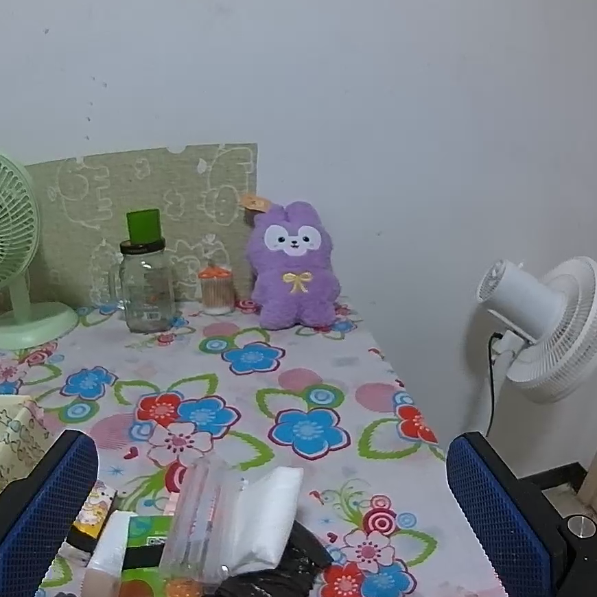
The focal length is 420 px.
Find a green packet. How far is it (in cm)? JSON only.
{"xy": [146, 592], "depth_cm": 21.2}
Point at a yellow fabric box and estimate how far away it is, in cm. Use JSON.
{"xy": [1, 443], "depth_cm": 23.8}
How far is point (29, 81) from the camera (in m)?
0.601
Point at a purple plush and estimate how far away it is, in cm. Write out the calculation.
Pixel: (287, 245)
Opposite edges: (255, 272), (330, 261)
Apparent size = √((330 - 255)² + (272 - 261)²) = 76 px
Real size ≈ 12.0 cm
Depth = focal length · real size / apparent size = 420 · 12.0 / 76 = 66.3 cm
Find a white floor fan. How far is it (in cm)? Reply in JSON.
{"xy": [562, 319], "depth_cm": 61.3}
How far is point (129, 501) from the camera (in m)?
0.321
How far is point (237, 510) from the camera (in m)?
0.252
